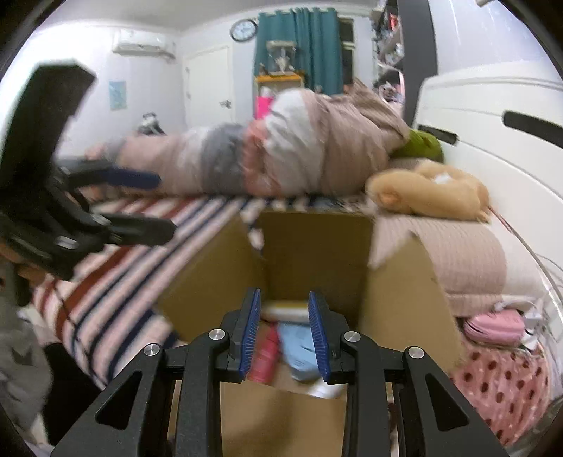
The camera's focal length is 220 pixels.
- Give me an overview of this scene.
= A gripper's two dark fingers point toward some items in an open container, in what looks like a bedroom. Behind it is a bed with a striped cover, heaped bedding and a tan plush toy. Another dark device is held up on the left, and a clock and an air conditioner are on the walls at the back.
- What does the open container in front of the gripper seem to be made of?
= It seems to be made of brown cardboard.
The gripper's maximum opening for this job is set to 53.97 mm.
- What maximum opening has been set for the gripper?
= The maximum opening is set to 53.97 mm.
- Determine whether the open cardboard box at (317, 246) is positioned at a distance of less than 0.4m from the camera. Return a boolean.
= True
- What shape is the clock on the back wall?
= Round.
